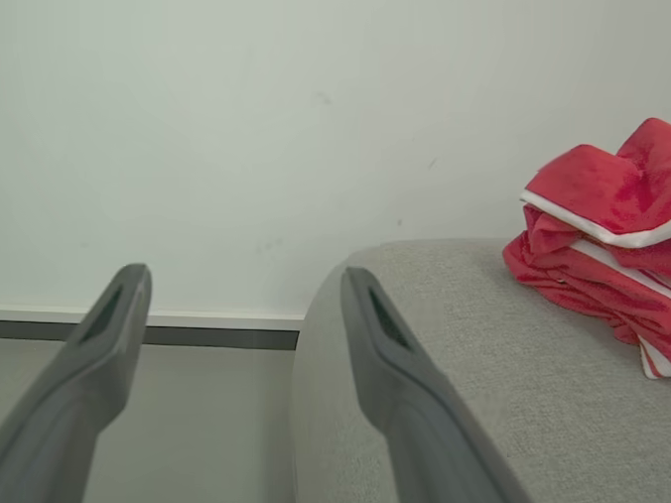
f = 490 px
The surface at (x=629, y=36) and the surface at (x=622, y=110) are 9.9 centimeters apart.
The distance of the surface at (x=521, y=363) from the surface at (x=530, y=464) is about 7.9 centimeters.
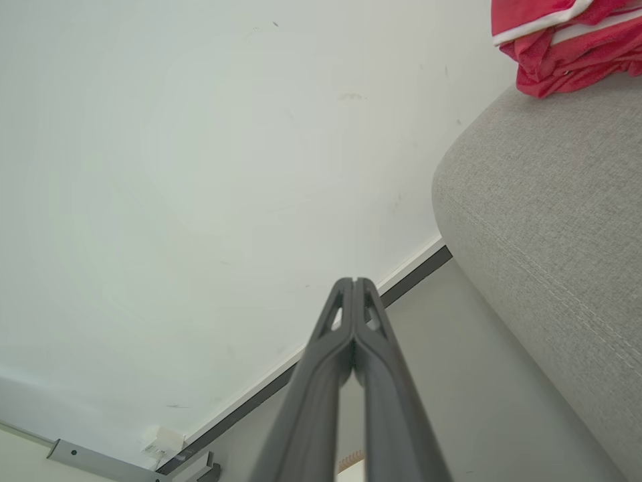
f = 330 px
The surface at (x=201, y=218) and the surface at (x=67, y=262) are 30.4 centimeters apart.
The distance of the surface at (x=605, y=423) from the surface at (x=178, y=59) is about 70.5 centimeters.
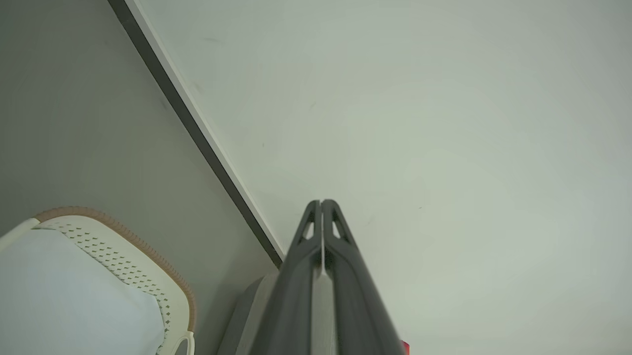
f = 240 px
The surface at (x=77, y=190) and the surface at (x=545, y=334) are 183.4 centimeters apart.
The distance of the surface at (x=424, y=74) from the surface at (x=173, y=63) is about 61.0 centimeters.
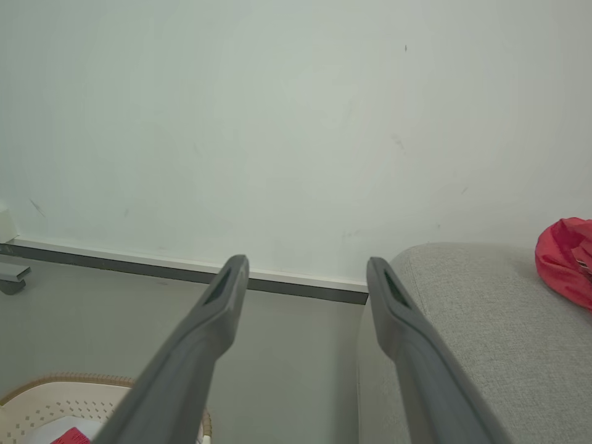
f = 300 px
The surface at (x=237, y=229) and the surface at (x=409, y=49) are 52.5 centimeters apart.
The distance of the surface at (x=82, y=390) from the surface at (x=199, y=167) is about 47.2 centimeters.
